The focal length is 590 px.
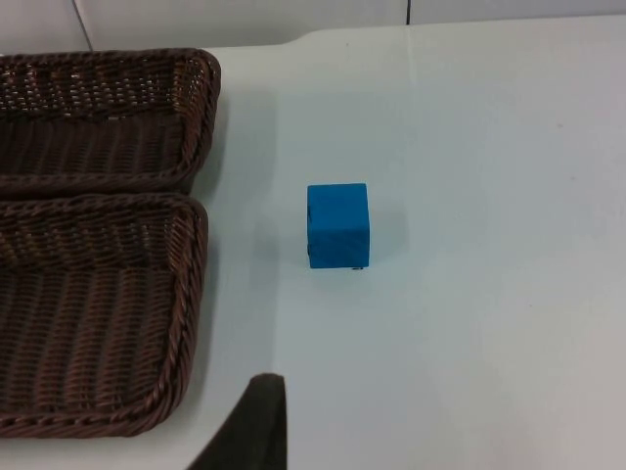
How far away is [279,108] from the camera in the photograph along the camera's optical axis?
63.1cm

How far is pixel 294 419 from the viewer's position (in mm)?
404

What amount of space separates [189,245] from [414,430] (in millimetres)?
200

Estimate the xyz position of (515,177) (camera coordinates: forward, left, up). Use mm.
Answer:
(540, -184, 67)

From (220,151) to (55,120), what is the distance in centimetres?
17.8

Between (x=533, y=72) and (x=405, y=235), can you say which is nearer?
(x=405, y=235)

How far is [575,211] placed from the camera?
509 millimetres

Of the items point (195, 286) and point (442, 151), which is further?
point (442, 151)

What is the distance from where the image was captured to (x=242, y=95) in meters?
0.65

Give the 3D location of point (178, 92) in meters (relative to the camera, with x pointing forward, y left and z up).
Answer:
(0.600, 0.133, 0.160)

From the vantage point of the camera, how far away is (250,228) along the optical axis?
522mm

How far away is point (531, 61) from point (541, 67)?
0.046ft

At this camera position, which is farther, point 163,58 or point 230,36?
point 230,36

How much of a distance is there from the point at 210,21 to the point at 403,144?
12.18 inches

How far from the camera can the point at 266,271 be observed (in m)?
0.49

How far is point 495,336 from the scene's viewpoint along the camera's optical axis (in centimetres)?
43.6

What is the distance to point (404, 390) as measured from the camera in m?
0.41

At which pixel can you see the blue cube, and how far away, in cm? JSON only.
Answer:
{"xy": [338, 225], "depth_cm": 45.2}
